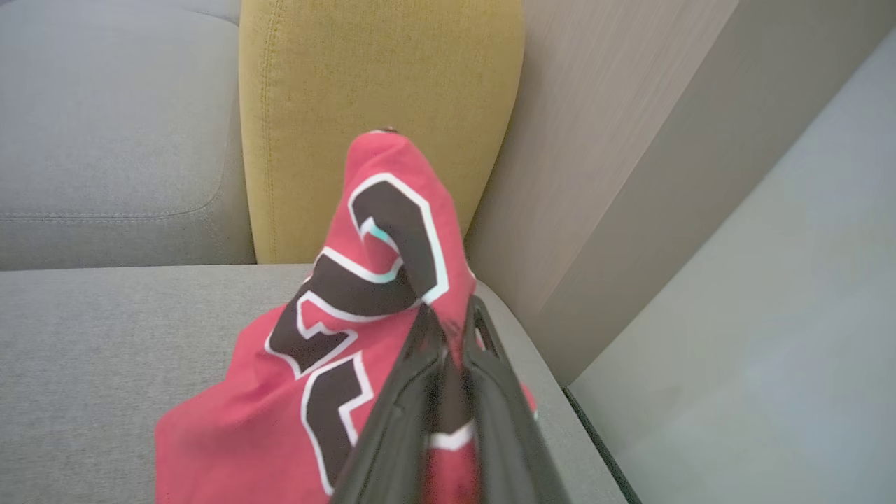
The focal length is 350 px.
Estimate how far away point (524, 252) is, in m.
0.466
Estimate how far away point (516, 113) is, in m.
0.463
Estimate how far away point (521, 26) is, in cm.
36.3
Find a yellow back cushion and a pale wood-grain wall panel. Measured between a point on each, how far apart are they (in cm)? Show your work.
Yellow back cushion: pixel (377, 71), depth: about 33.2 cm
Pale wood-grain wall panel: pixel (595, 139), depth: about 35.7 cm
Gap across the image: about 22.9 cm
Depth gap = 35.7 - 33.2 = 2.5 cm
Distance = sqrt(gap across the image^2 + depth gap^2) = sqrt(22.9^2 + 2.5^2) = 23.0 cm
